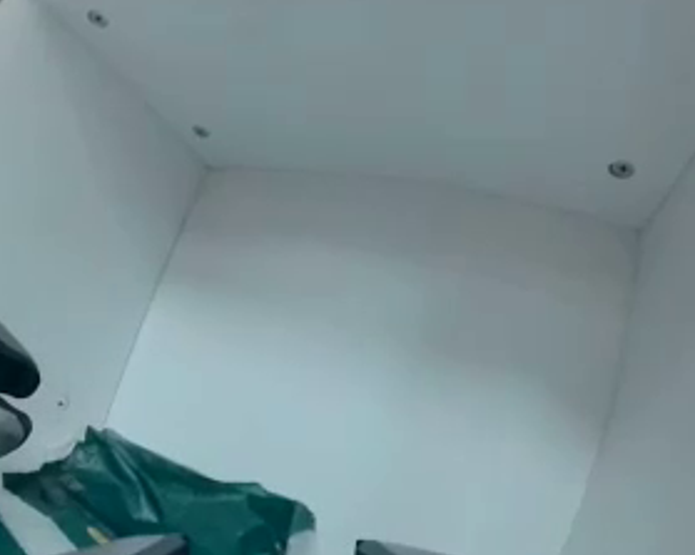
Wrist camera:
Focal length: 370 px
Compute the depth of the spot at column 108, row 245 in camera coordinates.
Answer: 11.0 inches
Tell me which of the spot at column 479, row 95 and the spot at column 449, row 200 sits nearer to the lens.
Answer: the spot at column 479, row 95
What's the distance between the spot at column 449, row 200 and the spot at column 479, row 95?
Answer: 3.5 inches
